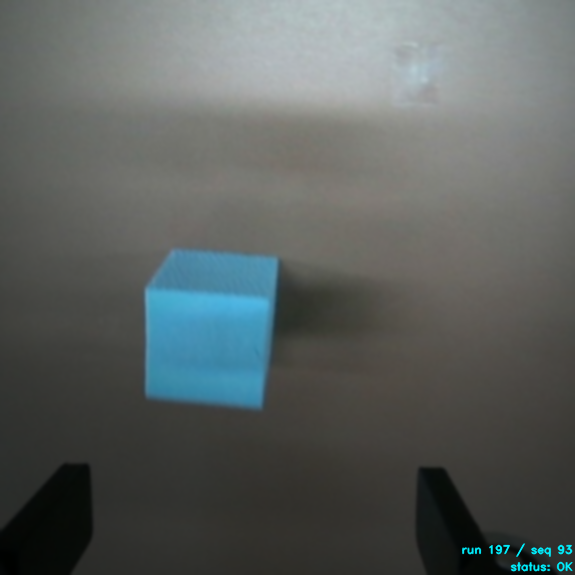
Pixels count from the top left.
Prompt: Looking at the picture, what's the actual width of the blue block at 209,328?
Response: About 64 millimeters

